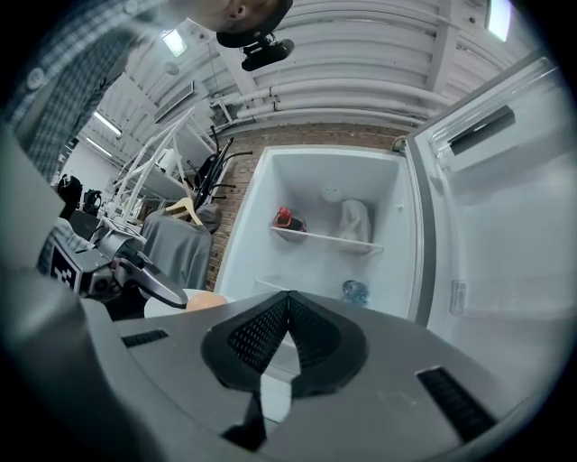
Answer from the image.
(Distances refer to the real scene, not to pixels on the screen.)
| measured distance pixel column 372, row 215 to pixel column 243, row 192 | 102.2 cm |
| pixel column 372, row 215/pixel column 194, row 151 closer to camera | Pixel column 372, row 215 |
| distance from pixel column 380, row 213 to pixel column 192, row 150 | 156.6 cm |
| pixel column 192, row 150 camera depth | 104.3 cm |
